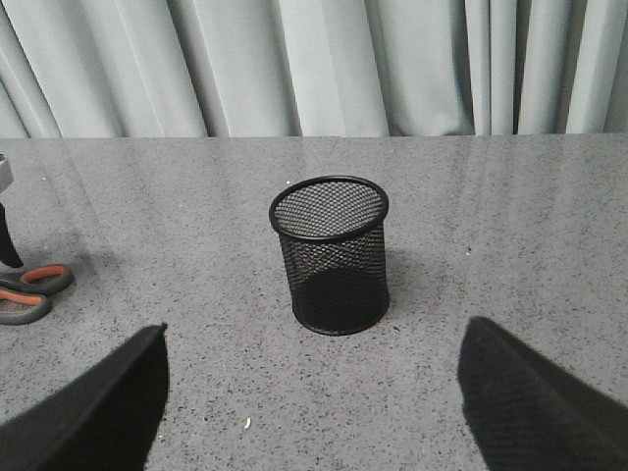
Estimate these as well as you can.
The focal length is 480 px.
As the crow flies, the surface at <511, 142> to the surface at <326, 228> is 0.328 m.
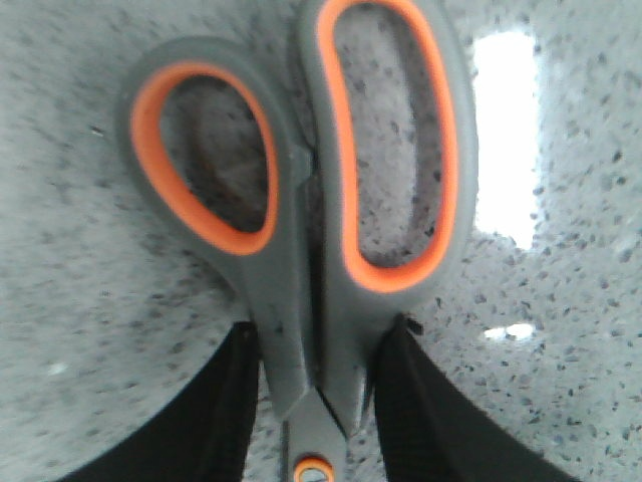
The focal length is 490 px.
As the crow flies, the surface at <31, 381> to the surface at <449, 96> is 0.143 m.
